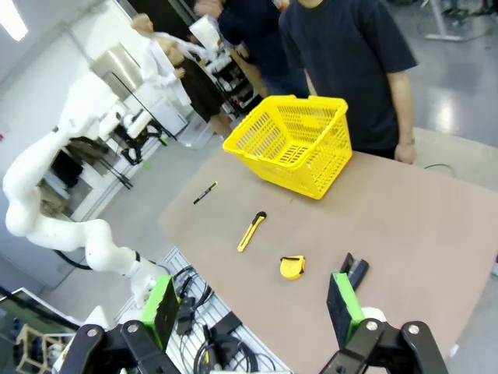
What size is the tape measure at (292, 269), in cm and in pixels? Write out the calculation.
Actual size ≈ 6.2 cm
Endpoints: (292, 255), (292, 280)
Apparent size = 280 - 255 = 25 px
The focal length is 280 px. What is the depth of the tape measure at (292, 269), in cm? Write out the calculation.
Distance = focal length * actual size / apparent size = 280 * 6.2 / 25 = 69.4 cm
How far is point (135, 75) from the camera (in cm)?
394.8
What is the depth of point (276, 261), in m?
0.74
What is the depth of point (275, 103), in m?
0.93
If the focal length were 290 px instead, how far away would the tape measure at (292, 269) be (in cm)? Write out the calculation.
Distance = focal length * actual size / apparent size = 290 * 6.2 / 25 = 71.9 cm
